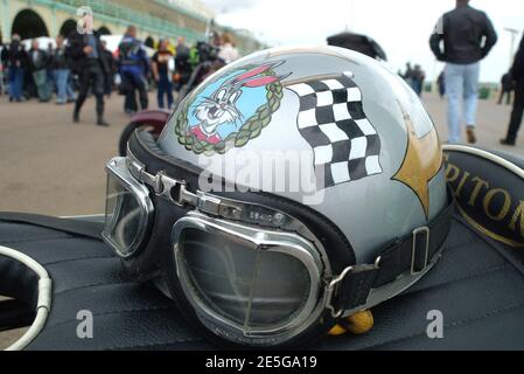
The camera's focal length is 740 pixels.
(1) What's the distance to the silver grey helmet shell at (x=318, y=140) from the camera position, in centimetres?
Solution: About 57.5 cm.
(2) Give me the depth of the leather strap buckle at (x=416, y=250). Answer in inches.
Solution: About 24.1 in.
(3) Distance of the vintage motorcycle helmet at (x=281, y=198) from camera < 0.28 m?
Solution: No.
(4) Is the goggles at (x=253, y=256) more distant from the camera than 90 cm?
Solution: No.
